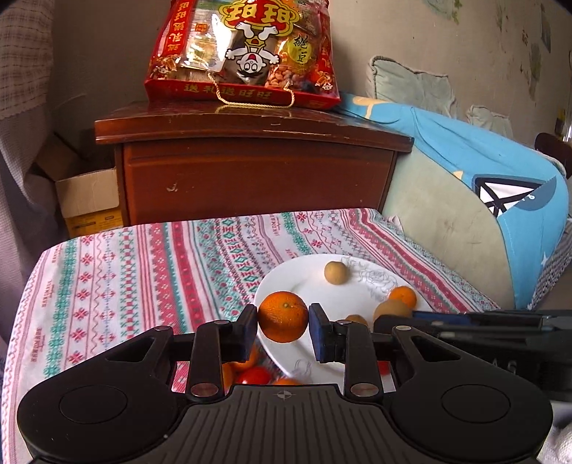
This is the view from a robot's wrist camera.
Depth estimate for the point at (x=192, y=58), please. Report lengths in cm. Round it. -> 41 cm
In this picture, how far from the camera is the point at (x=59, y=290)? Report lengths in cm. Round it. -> 22 cm
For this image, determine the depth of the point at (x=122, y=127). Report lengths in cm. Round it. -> 25 cm
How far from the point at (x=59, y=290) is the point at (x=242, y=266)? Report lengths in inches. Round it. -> 9 in
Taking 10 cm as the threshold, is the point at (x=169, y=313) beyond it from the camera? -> yes
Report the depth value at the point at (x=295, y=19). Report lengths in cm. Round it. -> 43 cm
